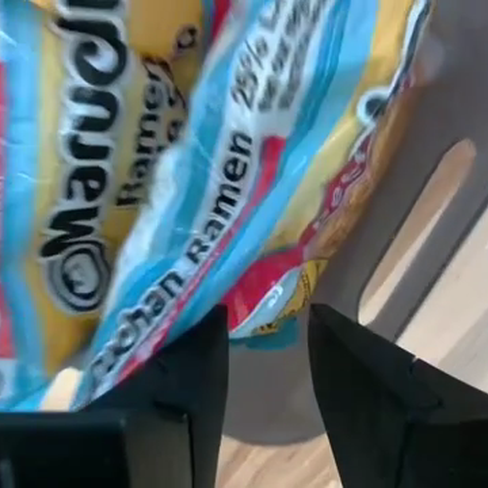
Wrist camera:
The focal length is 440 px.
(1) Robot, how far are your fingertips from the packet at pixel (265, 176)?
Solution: 4.3 centimetres.
